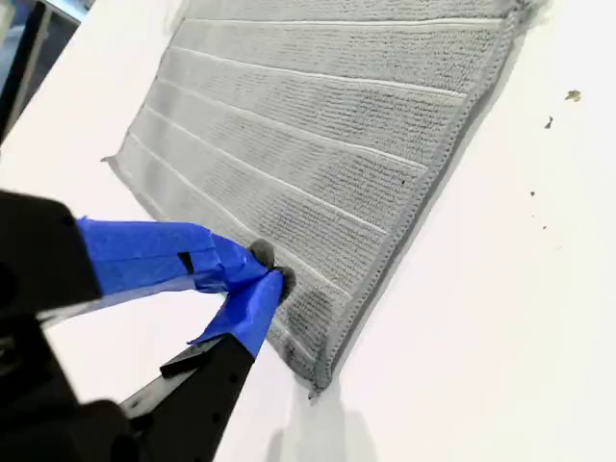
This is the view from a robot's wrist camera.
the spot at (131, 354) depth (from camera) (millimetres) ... 222
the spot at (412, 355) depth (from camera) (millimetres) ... 125
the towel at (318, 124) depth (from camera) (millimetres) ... 181
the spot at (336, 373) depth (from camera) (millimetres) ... 140
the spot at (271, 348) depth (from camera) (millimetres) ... 162
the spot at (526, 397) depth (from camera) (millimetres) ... 103
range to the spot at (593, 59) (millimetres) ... 115
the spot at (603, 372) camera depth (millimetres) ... 95
